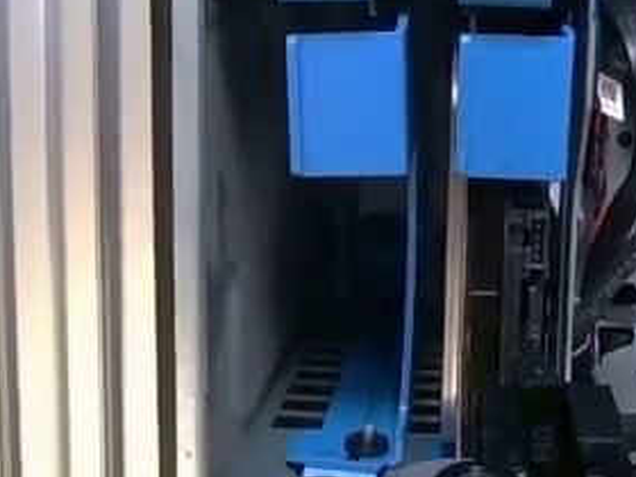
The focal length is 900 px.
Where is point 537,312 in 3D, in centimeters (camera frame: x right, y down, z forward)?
(4.2, 1.4, 17.2)

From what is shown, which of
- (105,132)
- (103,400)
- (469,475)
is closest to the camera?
(469,475)

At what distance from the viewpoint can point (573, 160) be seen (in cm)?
16.2

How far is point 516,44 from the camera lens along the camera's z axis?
0.505ft

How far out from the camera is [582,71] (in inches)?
6.15

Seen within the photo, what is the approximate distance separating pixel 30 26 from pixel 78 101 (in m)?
0.030

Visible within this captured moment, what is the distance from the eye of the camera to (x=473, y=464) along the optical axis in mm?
124

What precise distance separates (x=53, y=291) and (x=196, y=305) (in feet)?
0.643

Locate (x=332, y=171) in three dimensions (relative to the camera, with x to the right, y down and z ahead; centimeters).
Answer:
(0.3, -1.2, 16.4)

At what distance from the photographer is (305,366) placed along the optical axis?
263 millimetres

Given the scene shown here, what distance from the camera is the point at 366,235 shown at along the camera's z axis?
1.026ft

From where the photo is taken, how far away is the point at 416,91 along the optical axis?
0.550 ft

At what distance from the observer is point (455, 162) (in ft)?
0.535

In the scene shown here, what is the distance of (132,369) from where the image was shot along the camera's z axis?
348 mm

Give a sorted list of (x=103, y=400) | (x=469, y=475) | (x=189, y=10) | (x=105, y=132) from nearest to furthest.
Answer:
(x=469, y=475) < (x=189, y=10) < (x=105, y=132) < (x=103, y=400)

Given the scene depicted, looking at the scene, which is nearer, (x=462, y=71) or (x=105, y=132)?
(x=462, y=71)

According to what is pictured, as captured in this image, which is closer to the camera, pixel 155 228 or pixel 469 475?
pixel 469 475

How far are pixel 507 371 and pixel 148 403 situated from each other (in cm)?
20.4

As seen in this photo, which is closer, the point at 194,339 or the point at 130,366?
the point at 194,339

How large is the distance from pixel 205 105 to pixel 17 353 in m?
0.220

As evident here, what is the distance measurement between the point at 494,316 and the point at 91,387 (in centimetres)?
21.6

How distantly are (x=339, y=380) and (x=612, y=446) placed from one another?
124 millimetres

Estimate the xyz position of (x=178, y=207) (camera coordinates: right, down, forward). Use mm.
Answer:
(-23, -6, 158)
